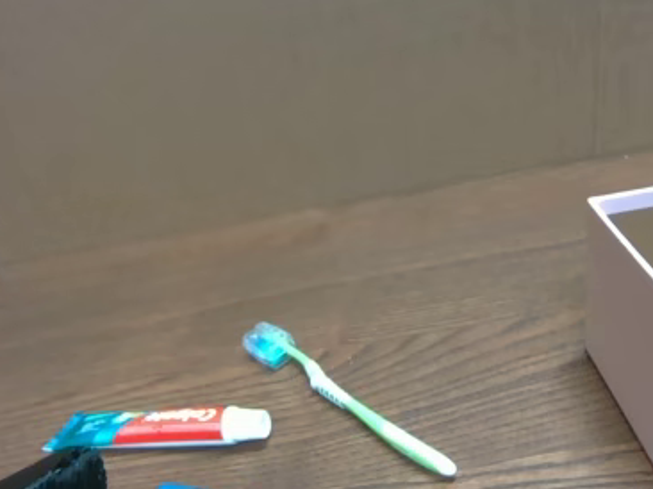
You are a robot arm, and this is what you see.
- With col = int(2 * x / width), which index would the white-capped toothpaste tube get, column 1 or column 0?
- Column 0.
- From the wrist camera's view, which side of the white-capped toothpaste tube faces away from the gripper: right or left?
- Left.
